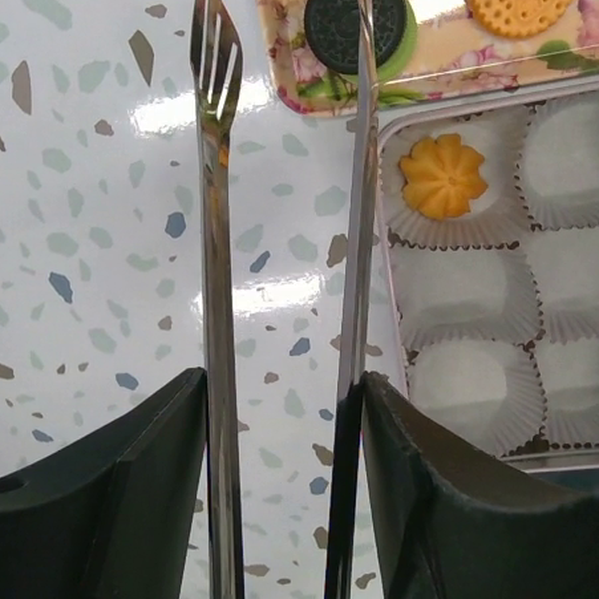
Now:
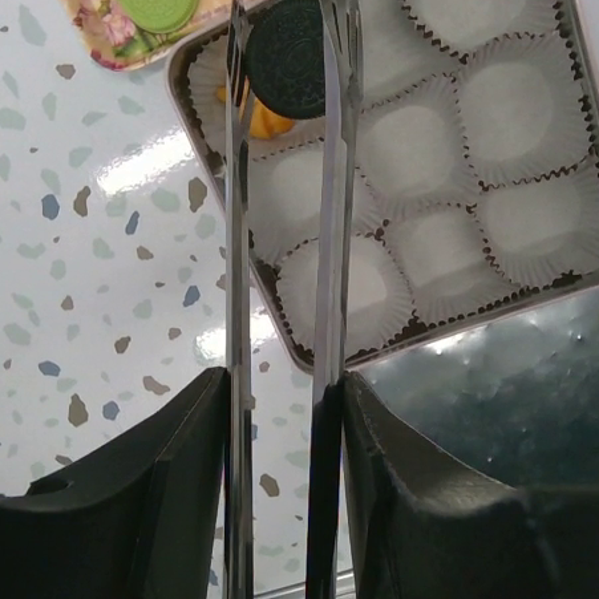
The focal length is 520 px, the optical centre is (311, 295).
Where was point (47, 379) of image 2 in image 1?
[121, 390]
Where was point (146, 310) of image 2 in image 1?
[248, 349]
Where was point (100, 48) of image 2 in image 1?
[286, 84]
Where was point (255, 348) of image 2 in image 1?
hidden
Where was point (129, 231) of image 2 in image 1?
[254, 269]
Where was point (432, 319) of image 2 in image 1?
[555, 438]
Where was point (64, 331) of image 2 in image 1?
[154, 349]
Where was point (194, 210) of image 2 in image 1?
[330, 265]
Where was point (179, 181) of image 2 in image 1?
[324, 233]
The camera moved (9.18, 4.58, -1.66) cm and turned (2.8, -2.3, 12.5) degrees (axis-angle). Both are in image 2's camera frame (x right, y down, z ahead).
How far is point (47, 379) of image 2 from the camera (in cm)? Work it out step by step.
In image 1: (121, 390)
Lens distortion: small
Without the rotation = (121, 390) rotated by (-2.8, 2.3, -12.5) degrees = (170, 452)
Shift in x = 170 − 47 = 123 px
Pixels from centre = 170 − 311 = -141 px
Depth = (focal length × move right − pixels from centre × move ahead) / shift = (520 × 9.18 − (-141) × (-1.66)) / 123 = (4773.6 − 234.06) / 123 = 4539.54 / 123 = 36.9 cm
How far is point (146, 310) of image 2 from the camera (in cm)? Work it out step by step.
In image 1: (248, 349)
Lens distortion: small
Without the rotation = (248, 349) rotated by (-2.8, 2.3, -12.5) degrees = (285, 385)
Shift in x = 285 − 146 = 139 px
Pixels from centre = 285 − 311 = -26 px
Depth = (focal length × move right − pixels from centre × move ahead) / shift = (520 × 9.18 − (-26) × (-1.66)) / 139 = (4773.6 − 43.16) / 139 = 4730.44 / 139 = 34.0 cm
